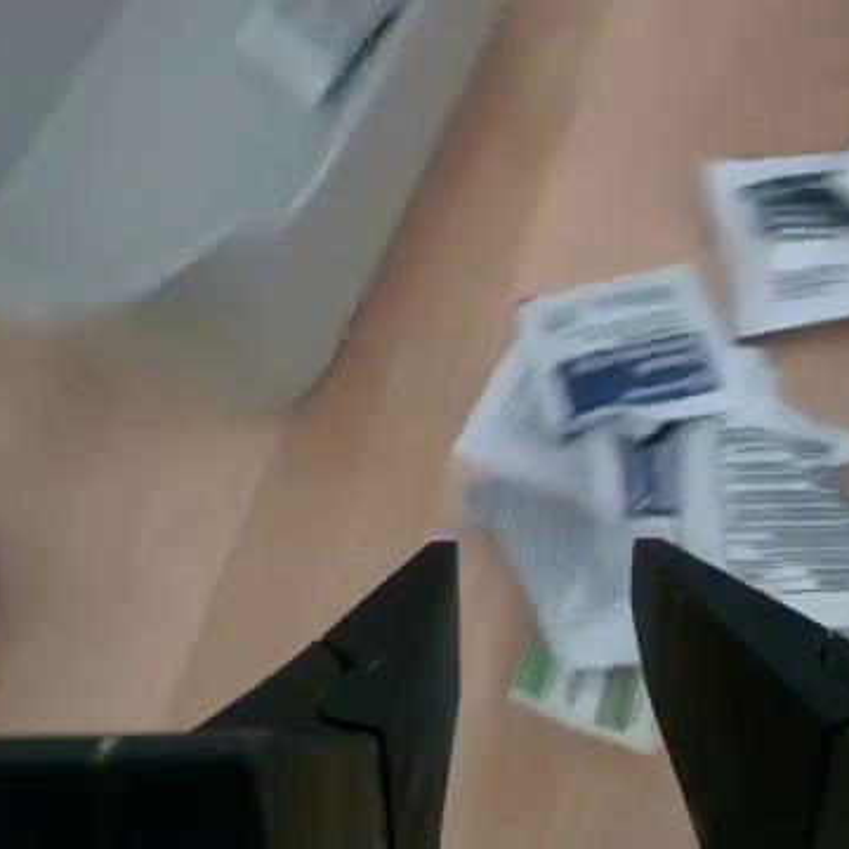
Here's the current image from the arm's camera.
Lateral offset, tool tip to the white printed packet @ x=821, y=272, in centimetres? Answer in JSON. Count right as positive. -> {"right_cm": 7.8}
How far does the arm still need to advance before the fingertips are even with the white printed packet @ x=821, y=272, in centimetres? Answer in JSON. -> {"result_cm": 9.6}
